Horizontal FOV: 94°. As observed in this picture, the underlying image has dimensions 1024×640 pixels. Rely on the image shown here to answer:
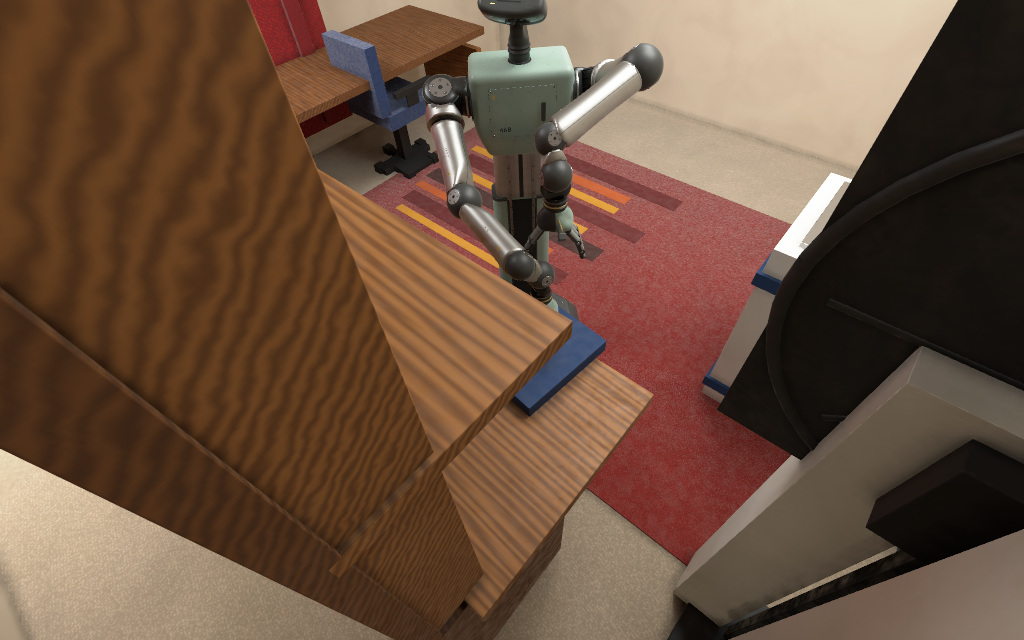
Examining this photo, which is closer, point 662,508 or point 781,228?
point 662,508

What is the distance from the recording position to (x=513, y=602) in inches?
64.19

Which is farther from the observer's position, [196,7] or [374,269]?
[374,269]

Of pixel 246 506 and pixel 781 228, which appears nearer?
pixel 246 506

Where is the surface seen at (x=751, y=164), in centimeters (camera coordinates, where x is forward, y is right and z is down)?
(353.8, 178.2, -115.7)

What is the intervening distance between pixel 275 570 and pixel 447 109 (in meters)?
1.244

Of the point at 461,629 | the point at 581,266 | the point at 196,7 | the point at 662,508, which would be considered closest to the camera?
the point at 196,7

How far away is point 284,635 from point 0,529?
1.439 meters

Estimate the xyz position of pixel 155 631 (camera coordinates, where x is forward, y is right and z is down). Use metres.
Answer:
(1.805, -1.353, 1.182)

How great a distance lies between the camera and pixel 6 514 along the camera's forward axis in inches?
83.37

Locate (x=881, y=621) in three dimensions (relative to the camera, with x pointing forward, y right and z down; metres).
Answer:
(0.647, 0.503, 0.410)

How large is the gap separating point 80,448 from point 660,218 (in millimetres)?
3256

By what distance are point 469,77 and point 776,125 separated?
3.194m

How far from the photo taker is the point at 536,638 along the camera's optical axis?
1.736m

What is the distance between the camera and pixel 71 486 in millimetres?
2187

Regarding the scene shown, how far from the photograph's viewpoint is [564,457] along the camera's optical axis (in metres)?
1.303

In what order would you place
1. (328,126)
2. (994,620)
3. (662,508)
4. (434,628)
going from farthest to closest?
1. (328,126)
2. (662,508)
3. (434,628)
4. (994,620)

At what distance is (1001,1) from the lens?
0.446m

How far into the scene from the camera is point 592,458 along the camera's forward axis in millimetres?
1297

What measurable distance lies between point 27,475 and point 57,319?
297.0 cm

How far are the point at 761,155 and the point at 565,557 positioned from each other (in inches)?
127.84

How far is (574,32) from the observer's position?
13.879 ft

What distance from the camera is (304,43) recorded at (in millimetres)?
3218
